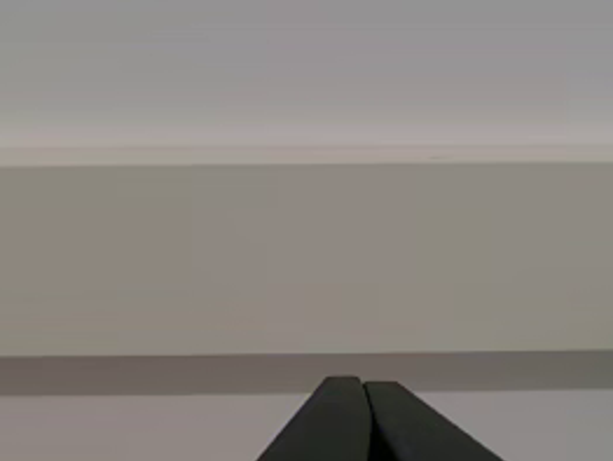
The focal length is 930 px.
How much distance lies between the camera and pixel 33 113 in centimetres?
23.7

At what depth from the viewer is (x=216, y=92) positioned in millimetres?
232

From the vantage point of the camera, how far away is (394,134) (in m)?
0.235

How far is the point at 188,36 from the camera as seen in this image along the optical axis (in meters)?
0.226

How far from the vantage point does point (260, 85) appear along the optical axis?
23.1 cm

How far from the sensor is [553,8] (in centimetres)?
22.2

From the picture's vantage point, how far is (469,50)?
0.743ft
